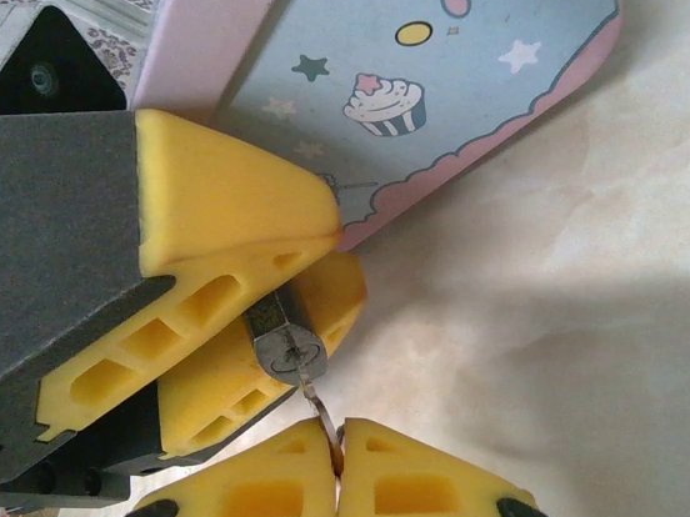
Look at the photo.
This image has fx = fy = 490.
Say which is nearer to the lens: the point at x=510, y=381 or the point at x=620, y=451.
=> point at x=620, y=451
Say which is nearer to the lens: the point at x=500, y=171 or the blue cartoon tin at x=455, y=69.
=> blue cartoon tin at x=455, y=69
Say which is nearer to the lens: the point at x=468, y=197 or the point at x=606, y=93.
=> point at x=606, y=93
